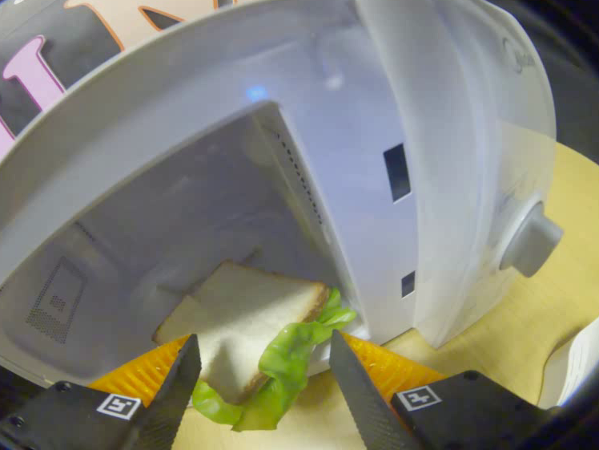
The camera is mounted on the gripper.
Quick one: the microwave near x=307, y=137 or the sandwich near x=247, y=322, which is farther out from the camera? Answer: the sandwich
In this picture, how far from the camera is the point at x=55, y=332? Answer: 148mm
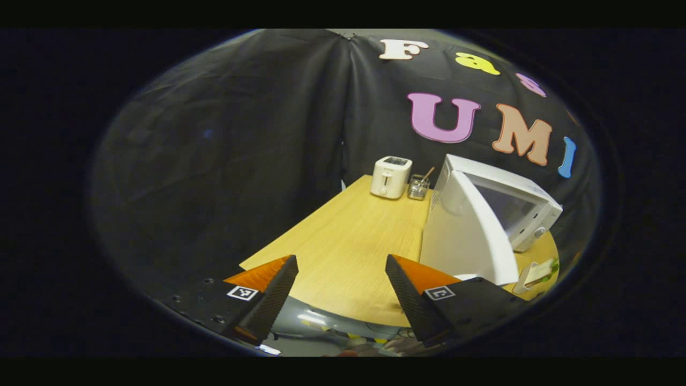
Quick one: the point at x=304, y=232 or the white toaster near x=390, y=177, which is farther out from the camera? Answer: the white toaster near x=390, y=177
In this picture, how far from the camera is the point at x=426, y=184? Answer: 670mm
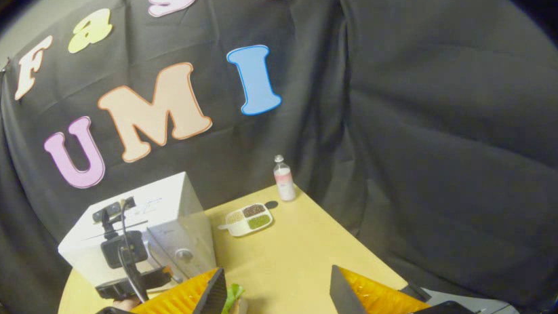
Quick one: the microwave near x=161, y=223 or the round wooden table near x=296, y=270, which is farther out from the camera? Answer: the round wooden table
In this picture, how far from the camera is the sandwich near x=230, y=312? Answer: 285mm
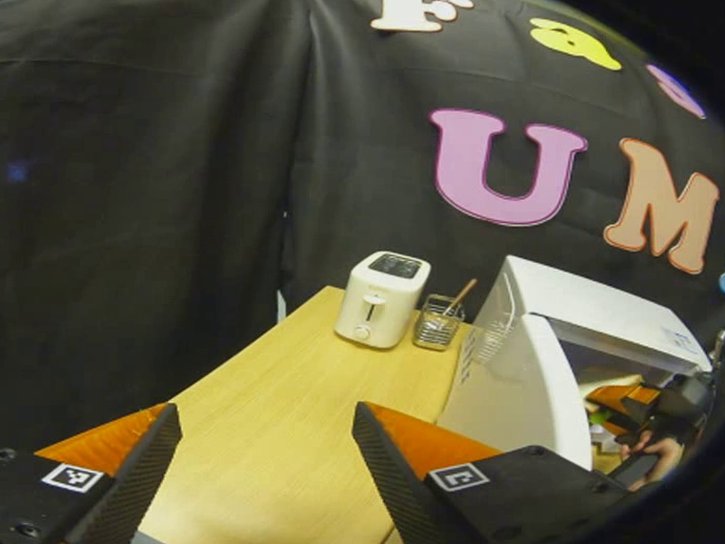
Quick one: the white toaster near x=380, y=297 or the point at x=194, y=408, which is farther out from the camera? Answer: the white toaster near x=380, y=297
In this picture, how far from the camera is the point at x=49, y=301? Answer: 321mm
